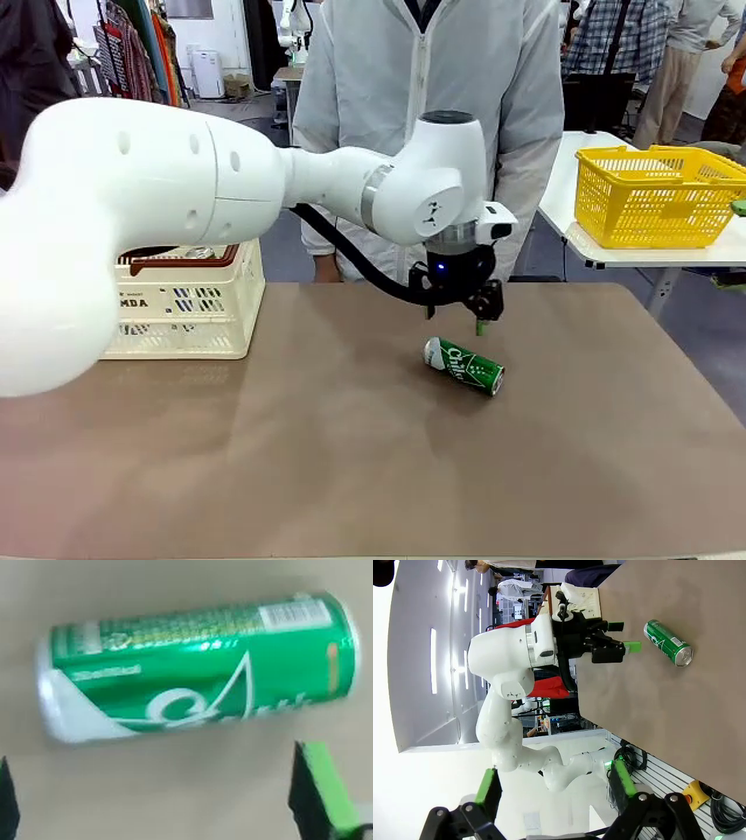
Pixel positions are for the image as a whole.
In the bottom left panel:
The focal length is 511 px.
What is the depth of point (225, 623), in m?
0.20
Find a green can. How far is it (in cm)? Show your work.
Location: (199, 664)
Opposite edges: (37, 688), (358, 647)
Size in the image = sqrt((358 - 37)^2 + (688 - 647)^2) = 324 px
True size: about 13.4 cm
Depth = focal length * true size / size in the image = 511 * 13.4 / 324 = 21.1 cm
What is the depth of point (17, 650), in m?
0.24
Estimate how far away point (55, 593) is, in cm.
23.8
